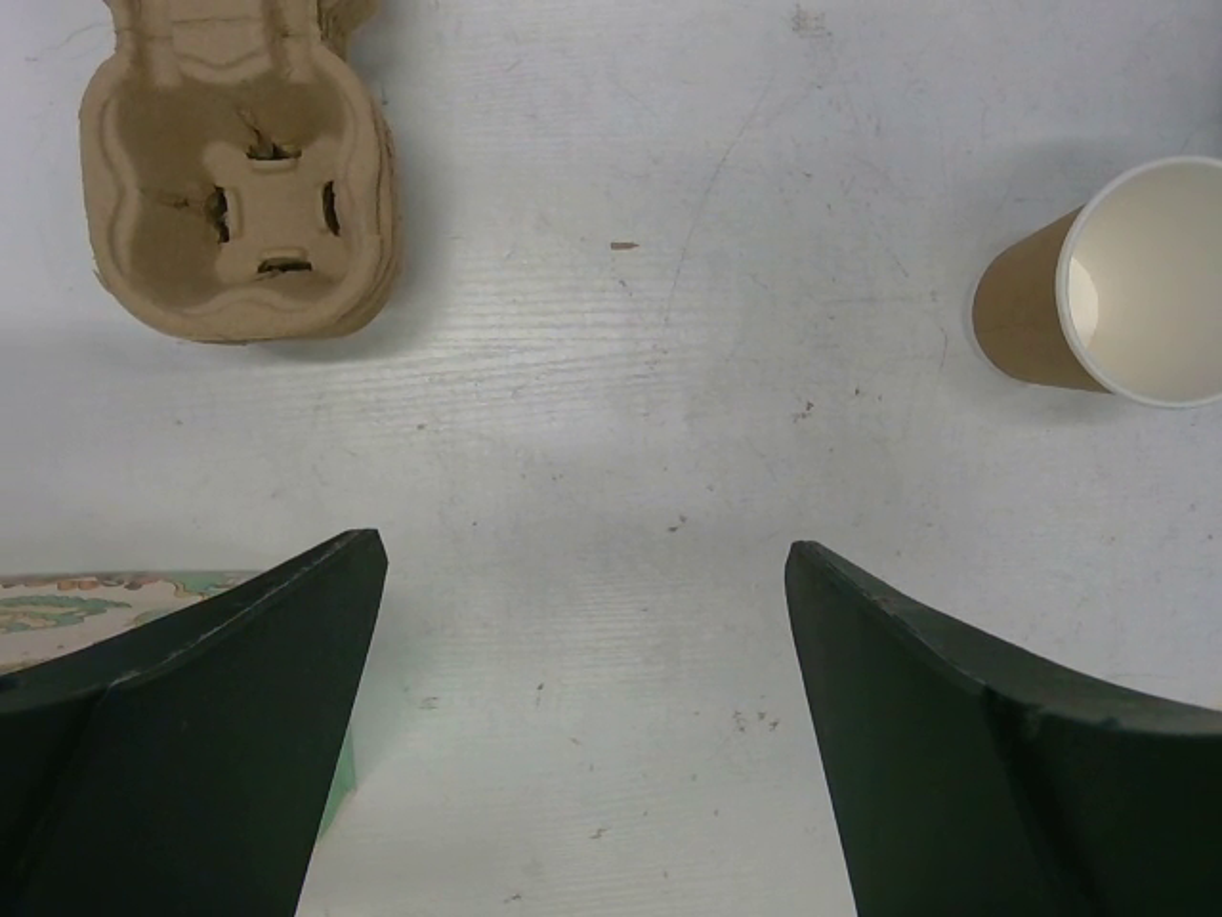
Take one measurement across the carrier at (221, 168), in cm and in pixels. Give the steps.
Physical span ≈ 10.8 cm
Opposite edges: (83, 176), (394, 159)
Span in pixels = √((394 − 83)² + (176 − 159)²) = 311 px
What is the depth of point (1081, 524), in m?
0.359
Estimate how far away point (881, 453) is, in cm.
35.3
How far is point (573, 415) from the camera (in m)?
0.346
